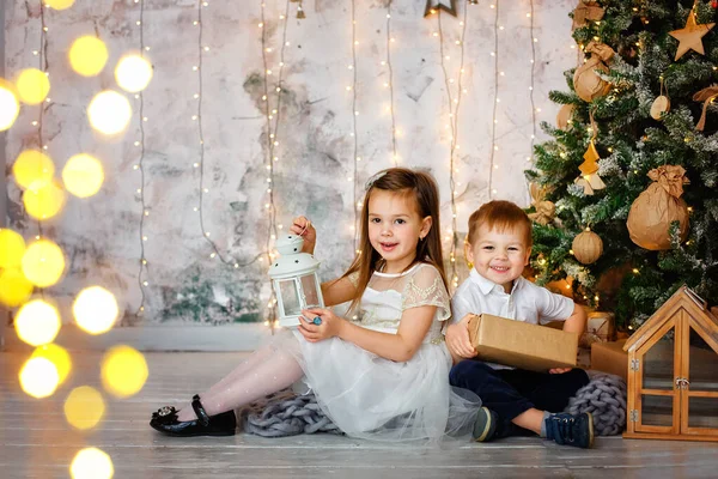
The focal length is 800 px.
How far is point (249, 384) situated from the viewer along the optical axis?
83.7 inches

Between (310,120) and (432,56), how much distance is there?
2.21ft

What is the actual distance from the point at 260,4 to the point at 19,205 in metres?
1.55

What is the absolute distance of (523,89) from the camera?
393 centimetres

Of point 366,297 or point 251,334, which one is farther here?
point 251,334

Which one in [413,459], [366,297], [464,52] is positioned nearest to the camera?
[413,459]

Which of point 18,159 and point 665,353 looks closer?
point 665,353

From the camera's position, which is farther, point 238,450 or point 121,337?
point 121,337

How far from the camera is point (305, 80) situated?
394cm

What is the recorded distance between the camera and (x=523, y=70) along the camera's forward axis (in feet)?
12.9

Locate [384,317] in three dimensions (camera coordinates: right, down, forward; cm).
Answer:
(7, 23, 230)

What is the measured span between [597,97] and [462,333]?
4.05ft

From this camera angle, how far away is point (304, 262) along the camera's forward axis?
2.07m

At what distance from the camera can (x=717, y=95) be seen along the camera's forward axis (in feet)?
8.57

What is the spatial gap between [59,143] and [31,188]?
0.87 feet

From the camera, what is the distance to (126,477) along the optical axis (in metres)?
1.73

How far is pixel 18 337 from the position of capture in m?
3.92

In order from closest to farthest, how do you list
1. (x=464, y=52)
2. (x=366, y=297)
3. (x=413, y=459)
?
(x=413, y=459) < (x=366, y=297) < (x=464, y=52)

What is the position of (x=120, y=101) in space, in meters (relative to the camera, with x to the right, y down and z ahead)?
(-1.18, -0.68, 3.95)

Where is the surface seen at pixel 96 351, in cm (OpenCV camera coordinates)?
(-127, 54, 387)

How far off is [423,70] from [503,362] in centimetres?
207

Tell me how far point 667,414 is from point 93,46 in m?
3.15

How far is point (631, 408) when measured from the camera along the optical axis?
212cm
